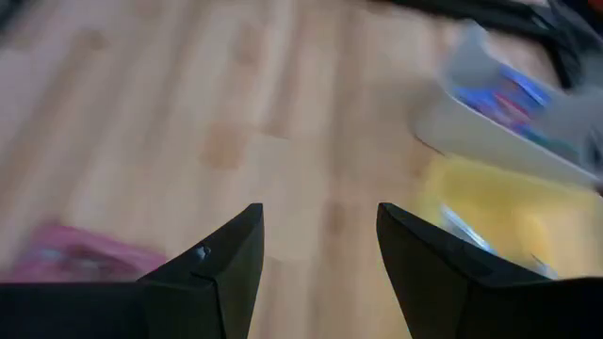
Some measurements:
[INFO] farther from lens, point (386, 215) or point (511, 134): Point (511, 134).
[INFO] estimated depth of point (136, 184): 28.2 cm.
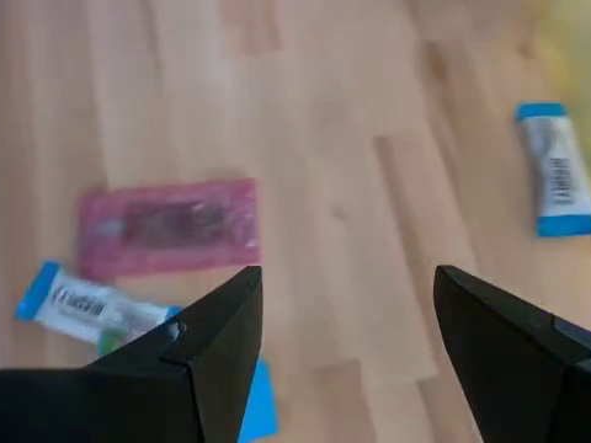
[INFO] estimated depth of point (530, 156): 25.8 cm.
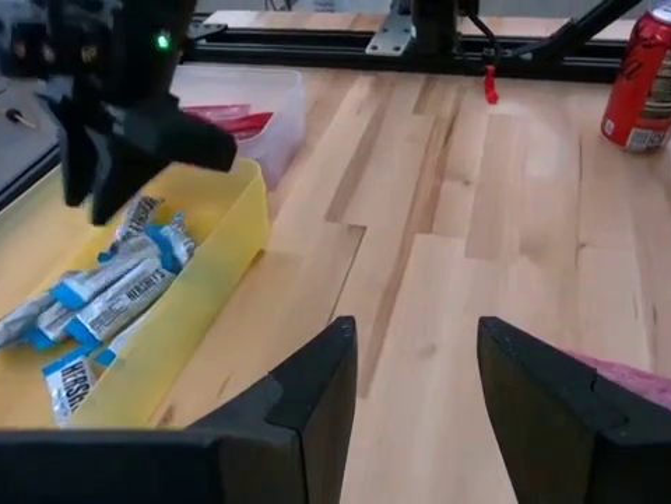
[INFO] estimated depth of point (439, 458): 26.3 cm.
